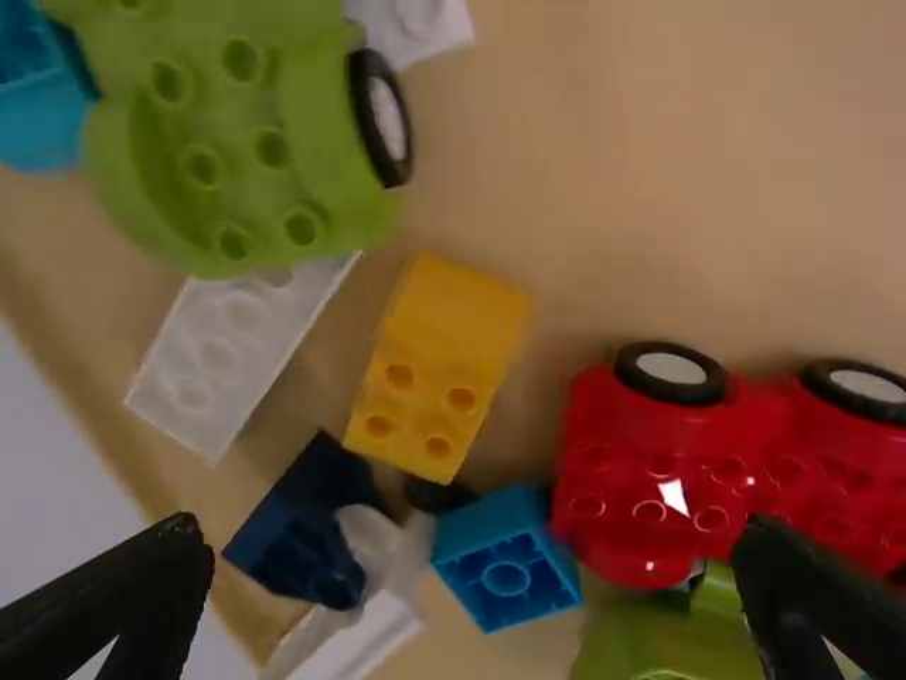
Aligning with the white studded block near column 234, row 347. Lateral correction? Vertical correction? 63 millimeters left / 6 millimeters up.
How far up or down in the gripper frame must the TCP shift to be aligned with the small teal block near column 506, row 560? 45 millimeters down.
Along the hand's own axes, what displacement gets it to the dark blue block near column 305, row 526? 44 millimeters left / 36 millimeters down / 42 millimeters forward.
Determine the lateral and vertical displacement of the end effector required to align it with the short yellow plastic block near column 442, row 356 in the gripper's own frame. 6 millimeters left / 11 millimeters up.
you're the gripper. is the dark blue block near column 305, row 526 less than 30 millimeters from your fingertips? No.
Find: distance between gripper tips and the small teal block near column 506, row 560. 60 millimeters.
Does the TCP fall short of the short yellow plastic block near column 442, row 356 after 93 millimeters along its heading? No.
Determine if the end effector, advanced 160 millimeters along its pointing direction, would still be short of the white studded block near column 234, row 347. No.
